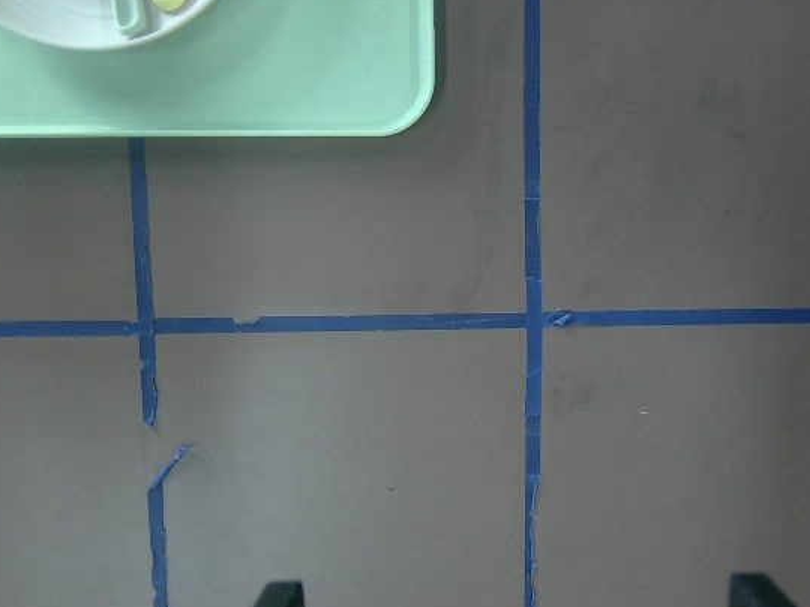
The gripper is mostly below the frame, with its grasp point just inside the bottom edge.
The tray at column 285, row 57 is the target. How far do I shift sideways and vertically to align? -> left: 11.9 centimeters, then up: 20.1 centimeters
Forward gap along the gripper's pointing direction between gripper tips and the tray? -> 27.6 centimeters
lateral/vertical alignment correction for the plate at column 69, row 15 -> left: 23.8 centimeters, then up: 22.0 centimeters
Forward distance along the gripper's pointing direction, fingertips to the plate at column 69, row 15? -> 25.7 centimeters
